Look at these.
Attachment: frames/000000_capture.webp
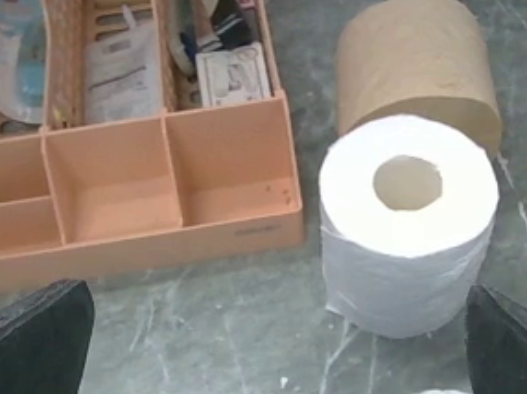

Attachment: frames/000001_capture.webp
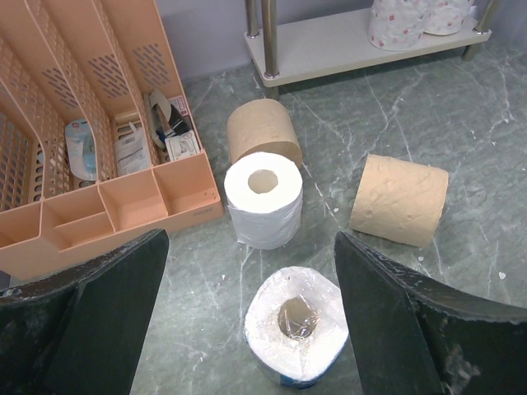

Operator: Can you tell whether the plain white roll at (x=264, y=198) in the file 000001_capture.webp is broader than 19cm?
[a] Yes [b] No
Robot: [b] No
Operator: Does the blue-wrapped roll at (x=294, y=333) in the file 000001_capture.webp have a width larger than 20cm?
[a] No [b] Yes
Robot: [a] No
